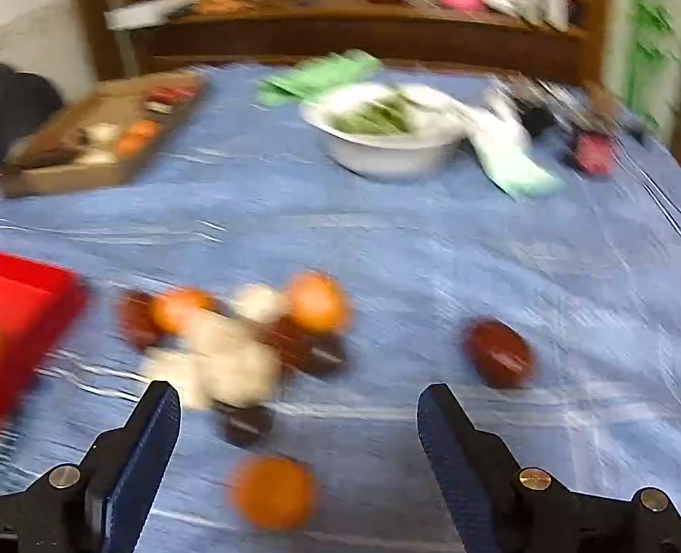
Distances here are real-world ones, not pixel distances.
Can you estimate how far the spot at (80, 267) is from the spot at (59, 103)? about 123.2 centimeters
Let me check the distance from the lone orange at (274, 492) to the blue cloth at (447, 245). about 21.4 centimeters
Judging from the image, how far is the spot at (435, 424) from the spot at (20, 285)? about 37.4 centimeters
